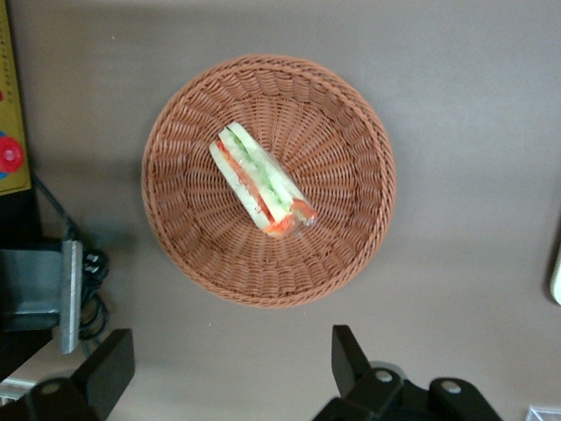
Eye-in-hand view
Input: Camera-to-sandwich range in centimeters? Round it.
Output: 34 centimetres
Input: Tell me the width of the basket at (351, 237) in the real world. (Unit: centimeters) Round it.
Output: 29 centimetres
